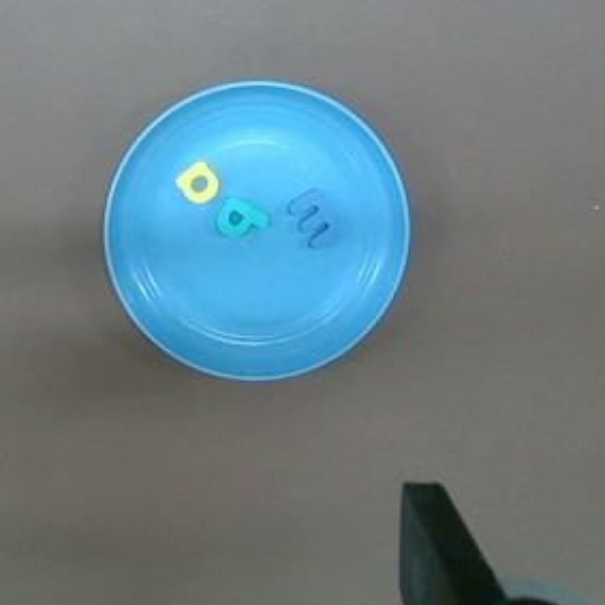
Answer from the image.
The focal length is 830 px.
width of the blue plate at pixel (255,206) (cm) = 19.7
